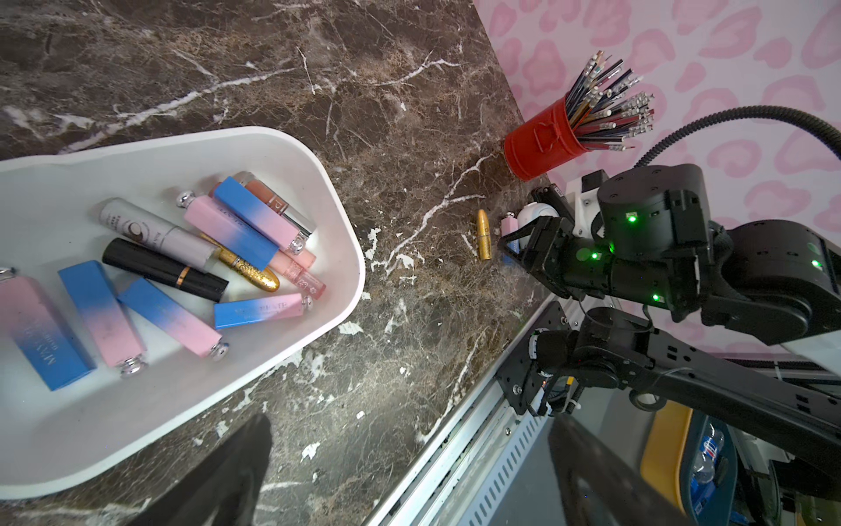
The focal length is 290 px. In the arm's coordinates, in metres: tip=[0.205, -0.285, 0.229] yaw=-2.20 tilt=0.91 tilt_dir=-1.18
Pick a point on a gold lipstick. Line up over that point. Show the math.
Gold lipstick: at (264, 280)
Where the gripper would land: (277, 376)
Error right in the image ≈ -0.023 m
Error up in the image ≈ 0.078 m
Image right, in the arm's axes = (cos(yaw), sin(yaw)) = (cos(-2.20), sin(-2.20)) = (-0.589, -0.808)
Image up, in the arm's axes = (-sin(yaw), cos(yaw)) = (0.808, -0.589)
Move = error right · image right + error up · image up = -0.023 · (-0.589, -0.808) + 0.078 · (0.808, -0.589) = (0.077, -0.027) m
Target = tip + move = (0.205, -0.285) + (0.077, -0.027) = (0.282, -0.312) m
Length of the move = √(0.077² + (-0.027)²) = 0.082 m
Lined up before moving (within 0.02 m)? 0.082 ≥ 0.02, so no
